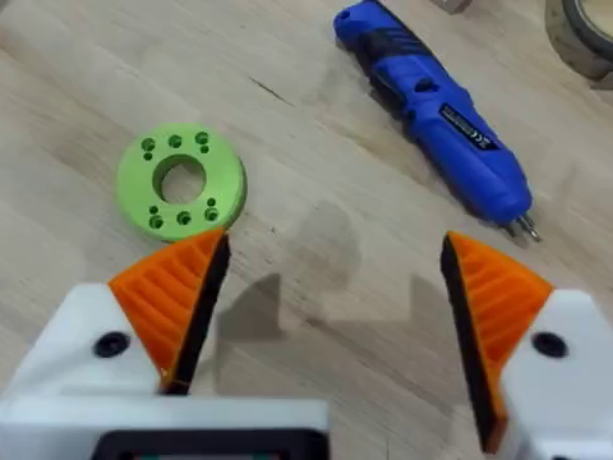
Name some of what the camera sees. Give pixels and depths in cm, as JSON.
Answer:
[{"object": "blue screwdriver", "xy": [436, 107], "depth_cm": 33.3}]

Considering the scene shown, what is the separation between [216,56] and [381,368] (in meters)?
0.27

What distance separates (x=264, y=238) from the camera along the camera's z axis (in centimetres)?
35.1

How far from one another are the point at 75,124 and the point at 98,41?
71 mm

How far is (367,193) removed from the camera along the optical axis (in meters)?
0.36

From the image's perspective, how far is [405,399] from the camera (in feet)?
1.10

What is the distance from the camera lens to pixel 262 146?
36.3cm

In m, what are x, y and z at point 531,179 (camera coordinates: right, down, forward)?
(0.181, -0.041, 0.369)

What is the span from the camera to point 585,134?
1.242 feet

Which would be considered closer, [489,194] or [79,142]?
[489,194]

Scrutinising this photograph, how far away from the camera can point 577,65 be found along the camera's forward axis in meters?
0.38

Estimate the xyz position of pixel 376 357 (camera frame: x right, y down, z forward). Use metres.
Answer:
(0.050, 0.092, 0.339)

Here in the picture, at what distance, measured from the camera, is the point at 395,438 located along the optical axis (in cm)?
32.9

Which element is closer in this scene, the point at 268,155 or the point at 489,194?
the point at 489,194

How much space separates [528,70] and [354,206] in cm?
19.2

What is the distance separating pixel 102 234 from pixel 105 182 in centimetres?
4.0

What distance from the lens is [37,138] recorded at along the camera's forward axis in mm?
356

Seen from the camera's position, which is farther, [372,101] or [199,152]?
[372,101]
